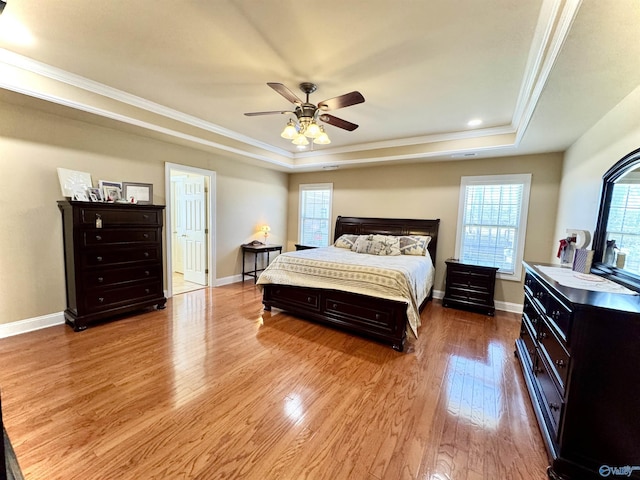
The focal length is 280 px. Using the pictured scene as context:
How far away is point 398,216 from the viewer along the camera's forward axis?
17.4 feet

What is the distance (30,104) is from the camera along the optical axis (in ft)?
9.59

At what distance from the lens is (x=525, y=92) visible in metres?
2.72

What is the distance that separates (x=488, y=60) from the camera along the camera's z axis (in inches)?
92.3

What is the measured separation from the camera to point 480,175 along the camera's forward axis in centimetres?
457

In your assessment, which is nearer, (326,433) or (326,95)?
(326,433)

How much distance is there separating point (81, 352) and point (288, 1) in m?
3.53

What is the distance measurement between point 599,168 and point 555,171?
158cm

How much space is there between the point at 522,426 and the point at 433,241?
322 cm

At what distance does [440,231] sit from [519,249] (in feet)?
3.89

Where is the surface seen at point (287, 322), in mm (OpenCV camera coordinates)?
(-430, 1090, 3670)

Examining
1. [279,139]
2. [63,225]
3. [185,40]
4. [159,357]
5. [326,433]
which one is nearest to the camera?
[326,433]

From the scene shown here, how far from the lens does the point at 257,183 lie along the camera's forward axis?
593 centimetres

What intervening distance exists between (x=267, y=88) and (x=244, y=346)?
9.11 feet

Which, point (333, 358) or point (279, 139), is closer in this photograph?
point (333, 358)

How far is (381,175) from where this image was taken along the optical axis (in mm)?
5488

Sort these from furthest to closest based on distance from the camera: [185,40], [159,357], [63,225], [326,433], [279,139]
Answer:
[279,139], [63,225], [159,357], [185,40], [326,433]

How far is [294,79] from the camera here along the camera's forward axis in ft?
9.07

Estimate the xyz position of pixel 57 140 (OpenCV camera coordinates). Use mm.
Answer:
(-3080, -1167, 3258)

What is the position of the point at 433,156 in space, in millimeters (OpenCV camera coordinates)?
(1830, -1346, 4477)

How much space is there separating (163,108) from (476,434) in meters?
4.65

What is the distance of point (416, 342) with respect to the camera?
10.6 feet

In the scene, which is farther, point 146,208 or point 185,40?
point 146,208
